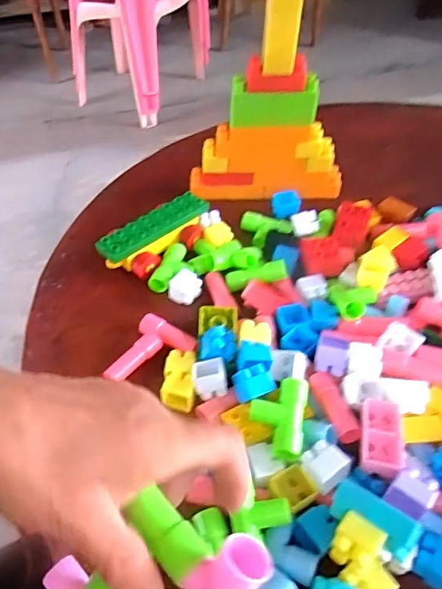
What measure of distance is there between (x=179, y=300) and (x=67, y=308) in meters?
0.111

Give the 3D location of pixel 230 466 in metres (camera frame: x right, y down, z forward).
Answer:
(0.004, 0.078, 0.219)

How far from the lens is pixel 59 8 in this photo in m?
2.048

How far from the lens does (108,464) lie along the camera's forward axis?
0.189 m

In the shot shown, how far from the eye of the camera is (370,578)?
29.0cm

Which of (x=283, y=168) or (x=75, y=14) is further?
(x=75, y=14)

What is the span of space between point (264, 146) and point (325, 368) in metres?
0.270

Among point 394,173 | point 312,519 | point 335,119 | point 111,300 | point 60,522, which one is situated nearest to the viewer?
point 60,522

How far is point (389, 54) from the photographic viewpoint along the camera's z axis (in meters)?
2.040

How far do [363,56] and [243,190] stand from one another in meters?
1.811

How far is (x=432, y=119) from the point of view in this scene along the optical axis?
677 mm

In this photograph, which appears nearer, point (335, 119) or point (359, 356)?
point (359, 356)

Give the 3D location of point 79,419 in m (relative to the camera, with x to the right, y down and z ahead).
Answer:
(-0.058, 0.051, 0.191)

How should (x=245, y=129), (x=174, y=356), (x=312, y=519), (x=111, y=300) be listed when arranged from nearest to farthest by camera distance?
(x=312, y=519), (x=174, y=356), (x=111, y=300), (x=245, y=129)

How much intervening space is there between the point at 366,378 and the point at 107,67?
1.994 meters

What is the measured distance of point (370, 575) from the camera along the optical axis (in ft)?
0.952

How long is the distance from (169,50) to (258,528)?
2.291 metres

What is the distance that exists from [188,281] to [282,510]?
0.723 ft

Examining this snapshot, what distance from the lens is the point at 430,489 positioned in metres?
0.305

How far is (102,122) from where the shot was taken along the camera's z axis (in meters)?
1.722

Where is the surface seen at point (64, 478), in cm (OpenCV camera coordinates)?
(-6.1, 7.2, 18.2)

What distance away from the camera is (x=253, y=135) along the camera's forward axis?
521mm

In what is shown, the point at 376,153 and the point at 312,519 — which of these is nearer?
the point at 312,519
